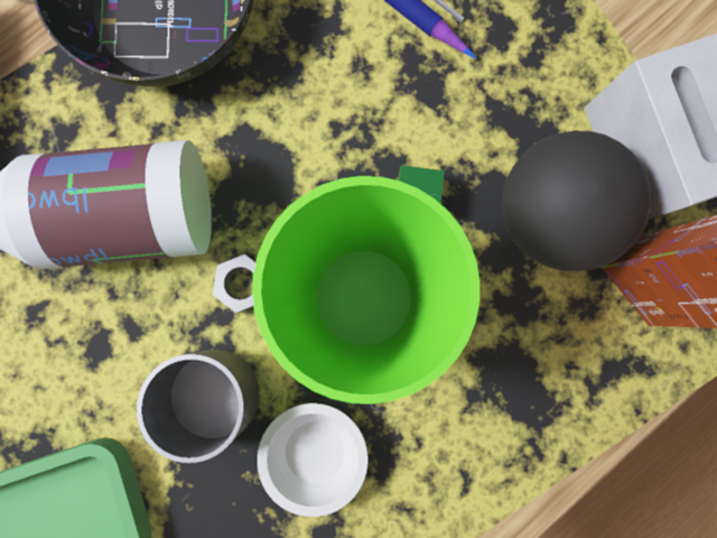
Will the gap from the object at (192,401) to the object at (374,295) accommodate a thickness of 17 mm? Yes.
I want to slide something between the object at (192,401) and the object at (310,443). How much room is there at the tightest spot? 10 mm.
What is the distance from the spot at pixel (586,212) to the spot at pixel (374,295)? 112 mm.
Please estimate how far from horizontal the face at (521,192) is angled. 63°.
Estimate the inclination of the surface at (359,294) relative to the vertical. 90°.
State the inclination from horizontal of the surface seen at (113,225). 32°.
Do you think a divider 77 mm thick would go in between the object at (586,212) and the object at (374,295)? No.
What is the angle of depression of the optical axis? 85°.
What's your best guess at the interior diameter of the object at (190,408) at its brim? 43 mm.
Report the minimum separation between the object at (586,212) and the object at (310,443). 117 mm.
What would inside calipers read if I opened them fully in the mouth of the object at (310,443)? 44 mm.
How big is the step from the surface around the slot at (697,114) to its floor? 11 mm.
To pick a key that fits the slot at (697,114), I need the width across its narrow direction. 10 mm.
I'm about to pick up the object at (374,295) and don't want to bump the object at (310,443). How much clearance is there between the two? 27 mm.
